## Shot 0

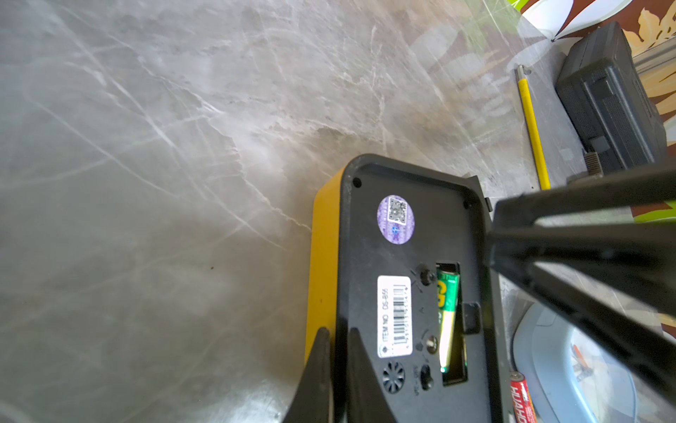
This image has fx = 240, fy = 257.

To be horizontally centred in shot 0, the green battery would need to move left.
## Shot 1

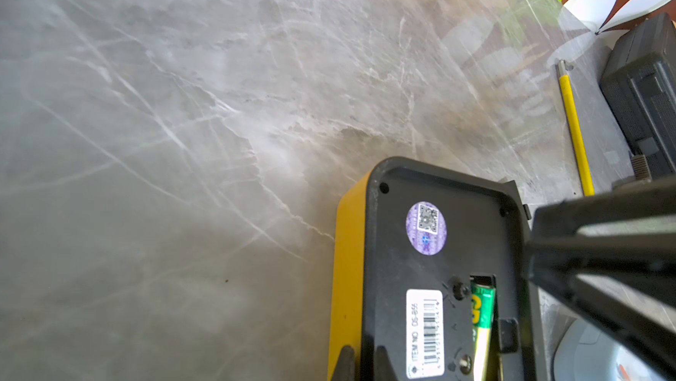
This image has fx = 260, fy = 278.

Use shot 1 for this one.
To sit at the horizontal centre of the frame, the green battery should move left.
